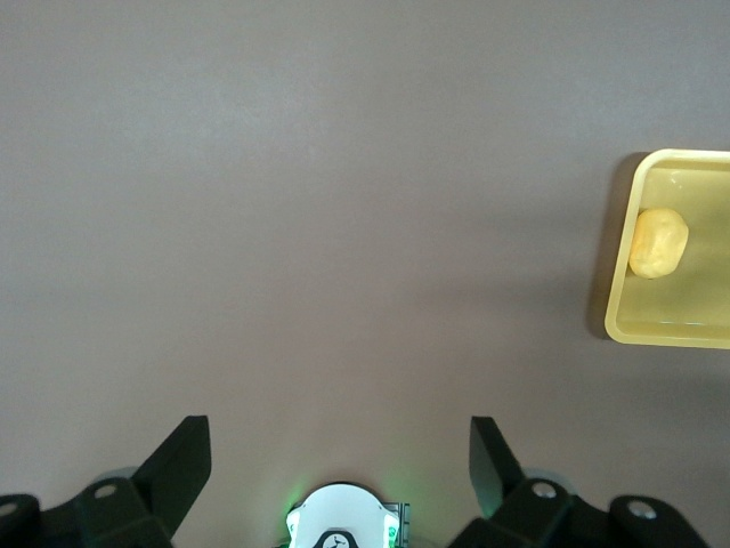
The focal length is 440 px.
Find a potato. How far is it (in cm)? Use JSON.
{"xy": [659, 233], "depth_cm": 56.2}
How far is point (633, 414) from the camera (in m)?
0.667
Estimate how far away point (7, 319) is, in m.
0.687
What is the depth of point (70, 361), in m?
0.702
